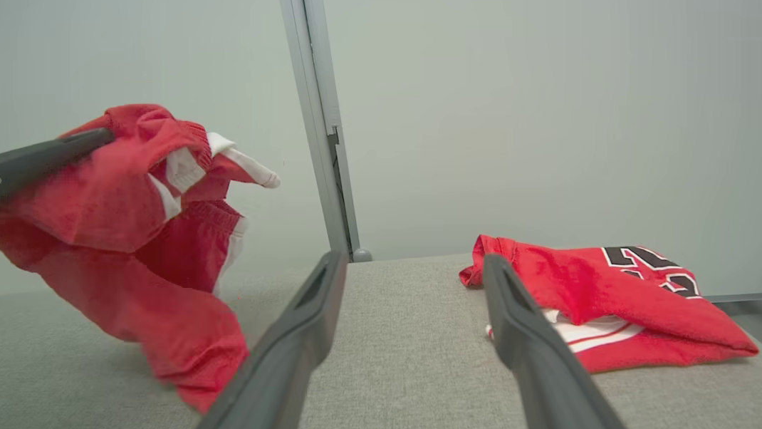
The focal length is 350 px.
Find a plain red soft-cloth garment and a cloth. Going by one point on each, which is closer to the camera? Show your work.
Plain red soft-cloth garment: at (617, 284), depth ~ 29.7 cm
Cloth: at (124, 229), depth ~ 21.1 cm
Comparison: 21.1 < 29.7
Closer: cloth
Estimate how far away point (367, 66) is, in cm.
59.9
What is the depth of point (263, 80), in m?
0.607
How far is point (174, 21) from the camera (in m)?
0.565
